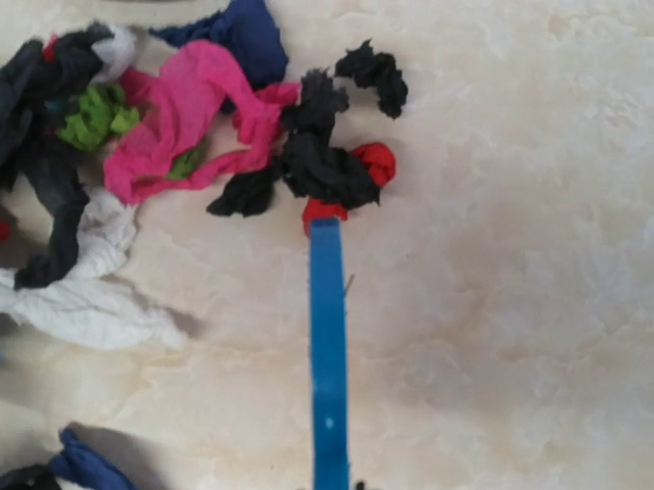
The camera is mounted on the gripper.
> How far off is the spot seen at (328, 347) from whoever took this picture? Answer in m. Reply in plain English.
Around 0.142 m.
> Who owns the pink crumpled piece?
The photo can't tell me that.
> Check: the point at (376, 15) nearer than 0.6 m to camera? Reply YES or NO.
YES
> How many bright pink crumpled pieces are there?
Just one.
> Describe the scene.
Crumpled, soft-looking pieces in black, pink, white, green, red and navy blue lie on a pale beige, marble-patterned surface, mostly toward the upper left. A long, narrow blue bar reaches up from the bottom edge near the middle. The right side of the surface is mostly empty.
